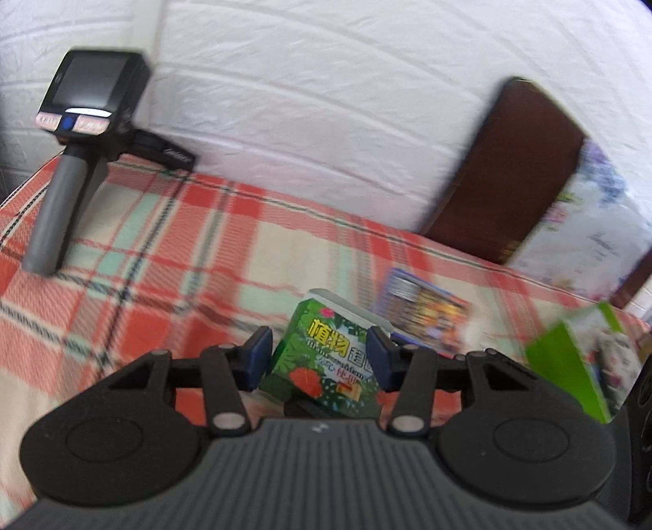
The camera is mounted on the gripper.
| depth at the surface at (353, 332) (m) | 0.147 |
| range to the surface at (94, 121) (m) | 0.158 |
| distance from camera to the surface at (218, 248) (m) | 0.248 |
